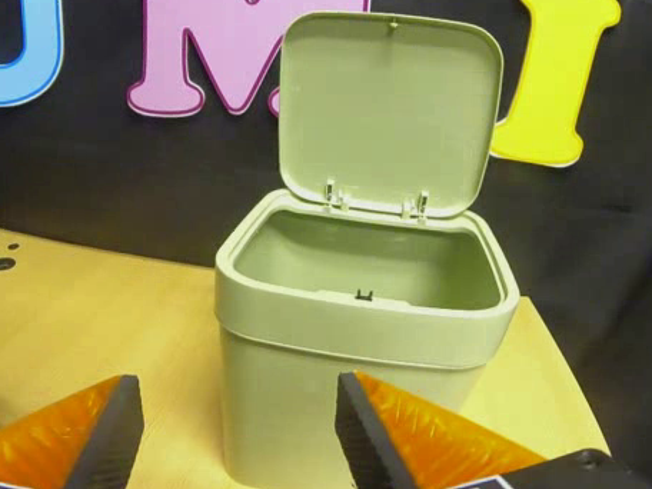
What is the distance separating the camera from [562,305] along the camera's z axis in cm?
75.3

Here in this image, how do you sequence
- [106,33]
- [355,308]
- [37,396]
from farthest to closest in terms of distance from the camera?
[106,33], [37,396], [355,308]

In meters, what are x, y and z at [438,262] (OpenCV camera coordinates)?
(0.113, 0.022, 0.452)

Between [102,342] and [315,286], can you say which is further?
[102,342]

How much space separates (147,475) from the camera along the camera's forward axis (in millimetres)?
380

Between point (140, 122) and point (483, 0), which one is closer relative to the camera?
point (483, 0)

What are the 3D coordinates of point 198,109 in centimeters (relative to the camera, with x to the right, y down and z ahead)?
(-16.9, -20.5, 57.6)

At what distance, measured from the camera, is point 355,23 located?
33.6 cm

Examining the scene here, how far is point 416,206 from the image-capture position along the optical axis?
42.4 centimetres

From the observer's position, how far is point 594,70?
1.659ft

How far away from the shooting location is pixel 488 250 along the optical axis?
0.345 meters

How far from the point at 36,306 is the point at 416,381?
602 mm

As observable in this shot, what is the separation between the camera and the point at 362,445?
0.397ft

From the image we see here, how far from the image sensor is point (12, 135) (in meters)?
0.609

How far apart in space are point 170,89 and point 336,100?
0.296 metres

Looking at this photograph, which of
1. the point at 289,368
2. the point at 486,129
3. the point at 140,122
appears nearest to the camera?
the point at 289,368

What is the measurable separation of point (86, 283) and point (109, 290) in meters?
0.050

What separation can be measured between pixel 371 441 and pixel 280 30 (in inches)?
20.92

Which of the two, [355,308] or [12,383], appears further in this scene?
[12,383]

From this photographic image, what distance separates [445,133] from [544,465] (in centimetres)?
34.2

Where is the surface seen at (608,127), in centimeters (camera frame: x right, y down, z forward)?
(41.9, -16.7, 55.3)

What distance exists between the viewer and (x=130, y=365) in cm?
53.5

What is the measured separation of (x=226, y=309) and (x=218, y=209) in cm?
43.9
